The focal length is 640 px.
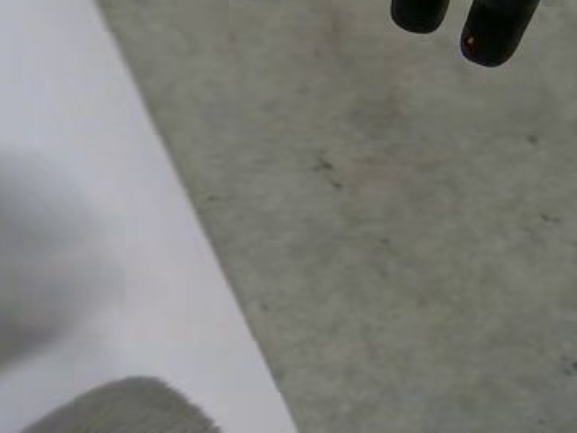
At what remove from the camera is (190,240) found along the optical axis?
46.1 centimetres

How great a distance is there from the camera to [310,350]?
504 mm

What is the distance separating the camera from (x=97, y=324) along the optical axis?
285 mm

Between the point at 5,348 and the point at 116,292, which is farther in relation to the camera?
the point at 116,292

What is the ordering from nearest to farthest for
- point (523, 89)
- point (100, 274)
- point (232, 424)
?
point (100, 274) → point (232, 424) → point (523, 89)

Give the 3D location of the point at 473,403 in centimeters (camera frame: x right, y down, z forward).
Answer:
(13.6, 13.9, 49.0)

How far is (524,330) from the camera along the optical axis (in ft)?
1.570

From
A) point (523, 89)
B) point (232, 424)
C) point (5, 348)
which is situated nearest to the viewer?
point (5, 348)

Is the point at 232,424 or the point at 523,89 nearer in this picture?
the point at 232,424

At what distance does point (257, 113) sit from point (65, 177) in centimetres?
20.3

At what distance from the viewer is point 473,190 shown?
18.58 inches

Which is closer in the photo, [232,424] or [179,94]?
[232,424]

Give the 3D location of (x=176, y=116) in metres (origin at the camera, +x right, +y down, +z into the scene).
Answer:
(-0.089, -0.079, 0.496)

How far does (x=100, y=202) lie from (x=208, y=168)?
164 millimetres

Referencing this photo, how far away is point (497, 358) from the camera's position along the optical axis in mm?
484

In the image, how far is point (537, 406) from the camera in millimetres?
484

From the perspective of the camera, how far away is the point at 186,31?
487 mm

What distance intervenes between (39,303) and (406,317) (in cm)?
30.9

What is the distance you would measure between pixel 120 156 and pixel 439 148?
0.228 metres

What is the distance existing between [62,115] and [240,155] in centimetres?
17.5

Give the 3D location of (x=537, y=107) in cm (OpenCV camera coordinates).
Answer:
(17.2, -7.6, 45.9)

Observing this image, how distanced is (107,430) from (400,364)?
357mm

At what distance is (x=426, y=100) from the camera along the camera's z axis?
469mm
